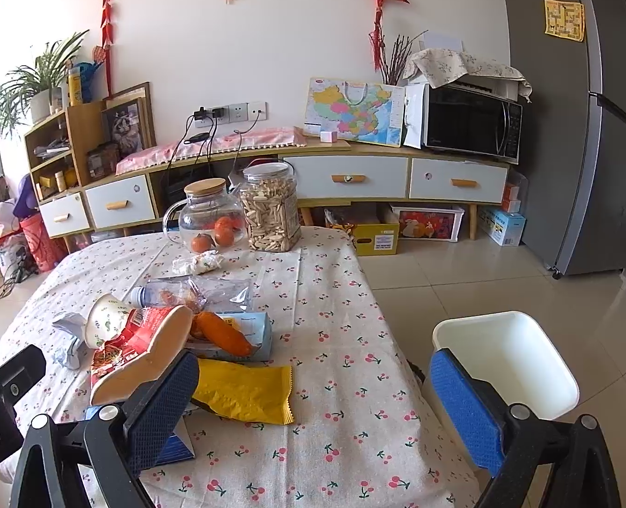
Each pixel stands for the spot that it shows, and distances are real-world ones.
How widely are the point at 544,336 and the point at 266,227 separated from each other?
54.1 centimetres

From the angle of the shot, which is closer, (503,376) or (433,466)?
(433,466)

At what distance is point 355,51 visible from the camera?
39.72 inches

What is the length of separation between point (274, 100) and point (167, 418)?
129.9 centimetres

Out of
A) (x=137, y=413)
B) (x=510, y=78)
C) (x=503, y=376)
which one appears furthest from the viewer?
(x=510, y=78)

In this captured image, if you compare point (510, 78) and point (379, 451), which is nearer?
point (379, 451)

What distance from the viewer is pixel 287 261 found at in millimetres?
495

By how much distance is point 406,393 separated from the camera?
0.265 meters

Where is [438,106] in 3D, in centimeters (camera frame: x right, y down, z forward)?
(44.4, -53.7, 85.8)

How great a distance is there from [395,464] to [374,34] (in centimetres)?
135.5

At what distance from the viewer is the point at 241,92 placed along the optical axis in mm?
1107

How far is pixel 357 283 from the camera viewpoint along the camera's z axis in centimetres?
44.4

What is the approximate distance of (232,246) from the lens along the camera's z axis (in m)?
0.550

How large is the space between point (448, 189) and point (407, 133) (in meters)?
0.286

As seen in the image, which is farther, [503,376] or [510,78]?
[510,78]

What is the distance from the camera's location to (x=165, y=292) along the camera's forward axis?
1.109ft

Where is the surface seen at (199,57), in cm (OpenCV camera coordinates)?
(-51.4, -91.1, 100.2)

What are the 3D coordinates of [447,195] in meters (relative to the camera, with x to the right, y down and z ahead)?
(0.554, -0.250, 1.077)

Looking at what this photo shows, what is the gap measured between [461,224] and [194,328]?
4.097 feet

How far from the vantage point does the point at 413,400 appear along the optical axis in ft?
0.849

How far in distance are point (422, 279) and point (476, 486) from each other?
85.6 centimetres

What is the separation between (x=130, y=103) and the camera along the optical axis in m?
1.040

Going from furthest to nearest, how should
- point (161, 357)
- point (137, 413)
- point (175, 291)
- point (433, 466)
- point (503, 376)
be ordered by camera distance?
point (503, 376) → point (175, 291) → point (161, 357) → point (433, 466) → point (137, 413)
